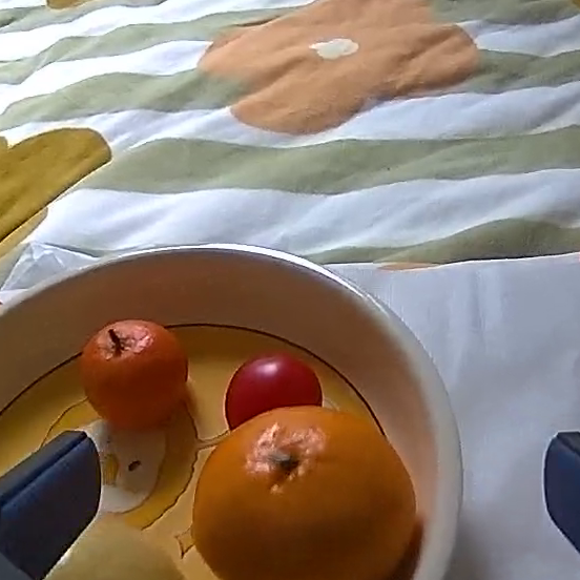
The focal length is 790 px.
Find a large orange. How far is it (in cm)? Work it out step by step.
Position in the image: (306, 505)
Edge pixels: (212, 571), (396, 451)
Span in pixels = √((396 − 212)² + (571 − 451)²) = 220 px
Actual span ≈ 5.8 cm
Depth = focal length × actual span ÷ span in pixels = 790 × 5.8 ÷ 220 = 20.8 cm
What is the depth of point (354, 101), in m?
0.734
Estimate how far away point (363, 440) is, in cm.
20.4
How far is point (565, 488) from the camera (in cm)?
11.9
